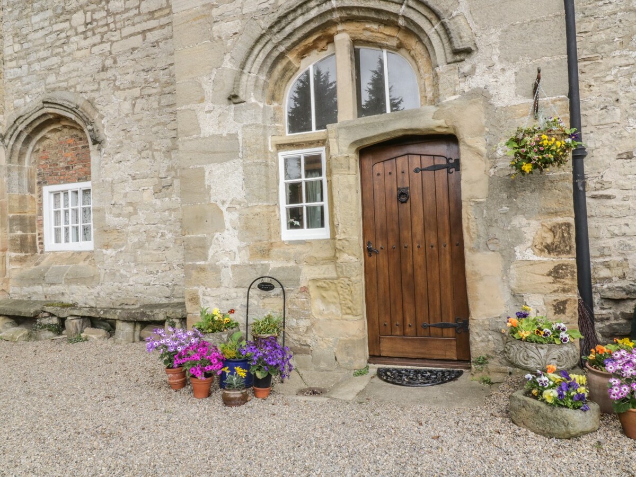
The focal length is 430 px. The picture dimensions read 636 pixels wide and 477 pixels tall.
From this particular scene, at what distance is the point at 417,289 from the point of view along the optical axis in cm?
425

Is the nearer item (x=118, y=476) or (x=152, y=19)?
(x=118, y=476)

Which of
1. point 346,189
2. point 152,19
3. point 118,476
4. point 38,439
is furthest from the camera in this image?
point 152,19

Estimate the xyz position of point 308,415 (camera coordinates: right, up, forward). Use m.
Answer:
(-0.08, -1.38, 3.33)

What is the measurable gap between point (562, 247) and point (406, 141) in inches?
66.8

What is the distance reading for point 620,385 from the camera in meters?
2.77

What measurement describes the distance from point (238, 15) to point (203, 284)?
9.65 ft

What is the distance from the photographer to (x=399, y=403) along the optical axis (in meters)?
3.47

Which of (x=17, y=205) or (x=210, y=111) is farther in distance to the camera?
(x=17, y=205)

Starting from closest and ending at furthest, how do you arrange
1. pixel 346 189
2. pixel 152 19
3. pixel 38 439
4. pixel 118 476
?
pixel 118 476 < pixel 38 439 < pixel 346 189 < pixel 152 19

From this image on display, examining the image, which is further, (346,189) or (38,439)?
(346,189)

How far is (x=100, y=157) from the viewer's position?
6.46m

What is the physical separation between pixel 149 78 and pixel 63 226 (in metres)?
2.91

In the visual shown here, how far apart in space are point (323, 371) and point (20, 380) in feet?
10.6

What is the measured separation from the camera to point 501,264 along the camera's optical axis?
12.2 feet

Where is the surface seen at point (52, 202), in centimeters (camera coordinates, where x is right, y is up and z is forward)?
(-452, 61, 725)

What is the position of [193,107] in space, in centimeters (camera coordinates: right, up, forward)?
(-139, 146, 475)

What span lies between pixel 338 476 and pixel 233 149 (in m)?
3.32

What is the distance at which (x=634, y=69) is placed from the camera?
407 cm

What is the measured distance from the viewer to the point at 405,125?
398cm

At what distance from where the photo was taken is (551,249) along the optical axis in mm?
3588

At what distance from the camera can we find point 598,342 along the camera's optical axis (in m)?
3.96

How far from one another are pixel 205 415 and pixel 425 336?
2179 millimetres
